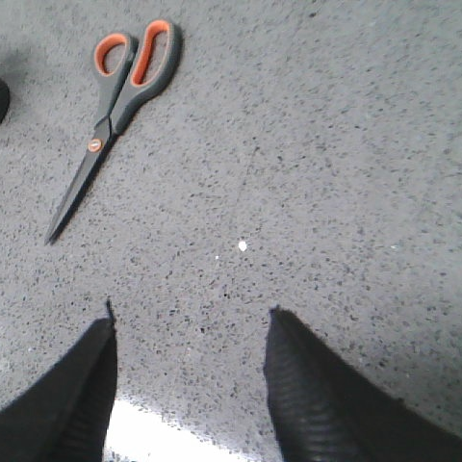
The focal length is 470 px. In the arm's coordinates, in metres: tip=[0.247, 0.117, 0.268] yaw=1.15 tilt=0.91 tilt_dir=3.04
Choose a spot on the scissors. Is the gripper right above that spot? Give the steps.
Scissors: at (125, 90)
Where the gripper would land: (310, 411)
Offset right in the image ≈ -0.102 m
Offset up in the image ≈ 0.233 m
Image right, in the arm's axes = (cos(yaw), sin(yaw)) = (cos(1.15), sin(1.15)) = (0.408, 0.913)
Image up, in the arm's axes = (-sin(yaw), cos(yaw)) = (-0.913, 0.408)
Move = offset right * image right + offset up * image up = -0.102 * (0.408, 0.913) + 0.233 * (-0.913, 0.408) = (-0.254, 0.002) m
Target = tip + move = (0.247, 0.117) + (-0.254, 0.002) = (-0.007, 0.119) m
Distance to move = sqrt((-0.254)^2 + 0.002^2) = 0.254 m
Lined up (within 0.02 m)? 0.254 >= 0.02, so no
